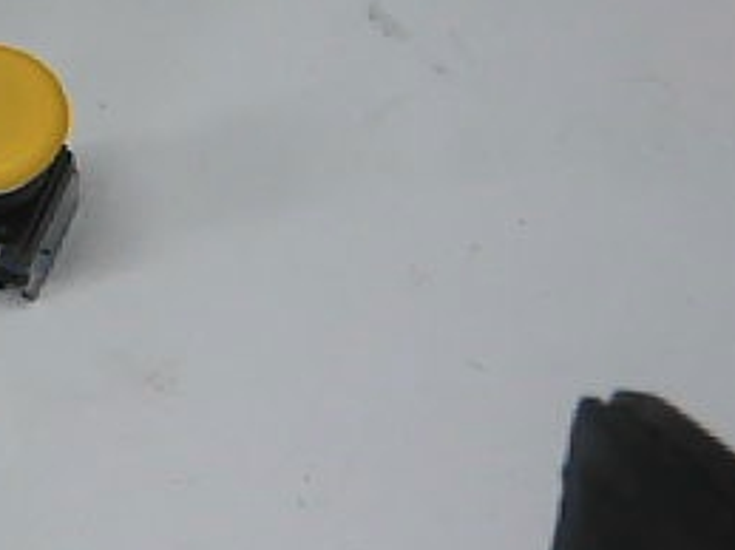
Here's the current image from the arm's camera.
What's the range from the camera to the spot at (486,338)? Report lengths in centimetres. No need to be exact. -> Approx. 39 centimetres.
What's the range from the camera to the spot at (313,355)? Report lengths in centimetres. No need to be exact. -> Approx. 38 centimetres.
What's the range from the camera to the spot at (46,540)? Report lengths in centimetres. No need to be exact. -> Approx. 36 centimetres.
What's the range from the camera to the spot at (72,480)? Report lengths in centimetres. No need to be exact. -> Approx. 36 centimetres.
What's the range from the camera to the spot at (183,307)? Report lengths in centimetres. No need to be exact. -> Approx. 38 centimetres.
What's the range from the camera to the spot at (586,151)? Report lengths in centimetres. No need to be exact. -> Approx. 42 centimetres.
